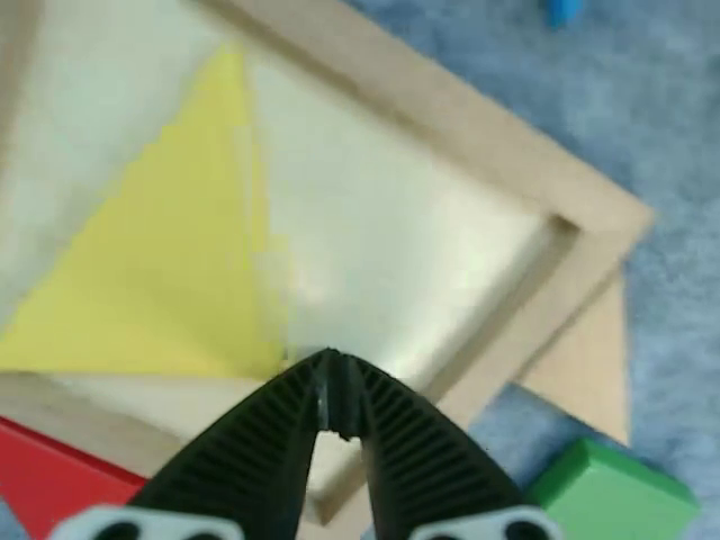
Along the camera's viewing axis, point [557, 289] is 10.2 cm out.
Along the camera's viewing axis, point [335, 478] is 13.5 cm out.
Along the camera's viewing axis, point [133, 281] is 11.1 cm out.
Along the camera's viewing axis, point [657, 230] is 10.4 cm out.
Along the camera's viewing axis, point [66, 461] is 12.8 cm out.
